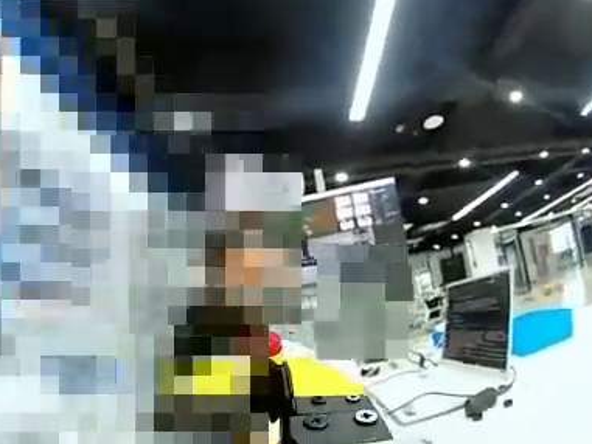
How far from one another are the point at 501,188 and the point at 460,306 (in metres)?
5.146

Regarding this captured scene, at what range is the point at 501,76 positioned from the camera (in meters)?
2.625

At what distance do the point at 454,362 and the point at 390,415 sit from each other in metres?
0.292

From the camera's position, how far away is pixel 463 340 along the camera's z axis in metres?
0.742

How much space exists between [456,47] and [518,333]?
2.482m

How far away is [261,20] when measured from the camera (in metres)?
1.930

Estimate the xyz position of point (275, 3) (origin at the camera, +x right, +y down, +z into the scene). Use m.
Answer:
(-0.113, -1.440, 1.818)

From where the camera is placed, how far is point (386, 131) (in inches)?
129.49

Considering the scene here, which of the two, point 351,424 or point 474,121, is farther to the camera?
point 474,121

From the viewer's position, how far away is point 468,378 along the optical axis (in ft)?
2.221

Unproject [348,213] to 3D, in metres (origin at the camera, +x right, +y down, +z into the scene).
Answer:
(0.263, -0.041, 1.623)

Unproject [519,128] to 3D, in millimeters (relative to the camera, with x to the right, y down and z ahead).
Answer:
(2963, -1165, 3441)

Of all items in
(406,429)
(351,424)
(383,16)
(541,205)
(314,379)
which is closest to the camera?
(351,424)

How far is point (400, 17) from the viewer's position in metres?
2.009

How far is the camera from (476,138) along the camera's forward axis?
3.591 meters

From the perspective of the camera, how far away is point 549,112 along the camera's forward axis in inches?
124.11

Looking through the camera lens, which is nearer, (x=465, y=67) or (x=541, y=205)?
(x=465, y=67)

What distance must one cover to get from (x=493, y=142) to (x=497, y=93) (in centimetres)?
98.1

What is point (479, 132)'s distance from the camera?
11.398 feet

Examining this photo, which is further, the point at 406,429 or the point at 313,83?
the point at 313,83

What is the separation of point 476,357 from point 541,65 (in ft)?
11.161

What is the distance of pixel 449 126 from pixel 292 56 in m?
2.069

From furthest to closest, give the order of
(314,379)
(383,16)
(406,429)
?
(383,16) → (406,429) → (314,379)
